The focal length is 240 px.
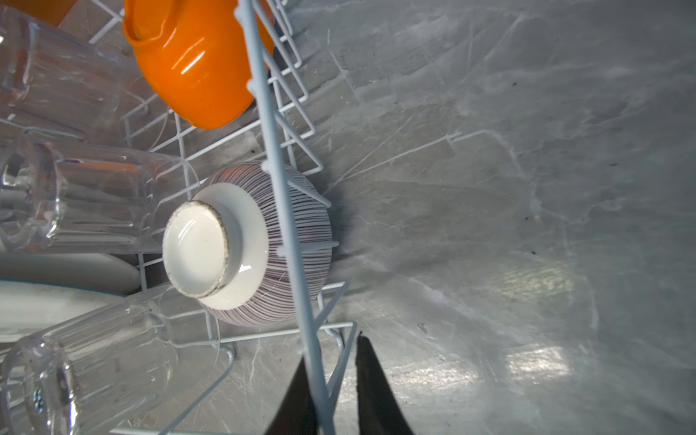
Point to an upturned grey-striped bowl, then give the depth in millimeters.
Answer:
[241,245], 133 millimeters

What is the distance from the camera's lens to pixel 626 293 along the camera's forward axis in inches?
5.05

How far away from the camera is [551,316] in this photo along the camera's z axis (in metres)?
0.14

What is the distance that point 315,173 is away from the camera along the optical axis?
19.9cm

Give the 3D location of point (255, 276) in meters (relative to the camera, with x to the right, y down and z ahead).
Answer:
(-0.047, 0.034, 0.135)

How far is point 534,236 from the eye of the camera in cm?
14.3

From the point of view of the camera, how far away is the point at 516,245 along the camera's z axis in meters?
0.15

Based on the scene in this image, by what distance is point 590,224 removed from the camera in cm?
13.4

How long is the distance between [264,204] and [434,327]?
0.436 feet

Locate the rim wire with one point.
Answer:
(278,195)

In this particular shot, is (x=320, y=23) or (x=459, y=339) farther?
(x=320, y=23)

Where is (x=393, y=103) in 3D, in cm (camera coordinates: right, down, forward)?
(3.9, -7.3, 17.7)

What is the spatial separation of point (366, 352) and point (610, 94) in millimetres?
180

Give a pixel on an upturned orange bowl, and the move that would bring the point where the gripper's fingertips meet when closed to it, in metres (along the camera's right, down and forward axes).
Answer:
(187,64), offset (-0.099, -0.141, 0.066)

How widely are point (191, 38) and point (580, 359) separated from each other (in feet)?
0.95

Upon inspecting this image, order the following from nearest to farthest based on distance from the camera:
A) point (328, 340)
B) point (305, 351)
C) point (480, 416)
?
point (305, 351) → point (480, 416) → point (328, 340)

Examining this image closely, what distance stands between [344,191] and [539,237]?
4.96 inches

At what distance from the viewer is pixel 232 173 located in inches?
5.86

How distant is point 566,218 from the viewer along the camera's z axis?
0.14 metres

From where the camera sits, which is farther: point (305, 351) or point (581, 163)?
point (581, 163)
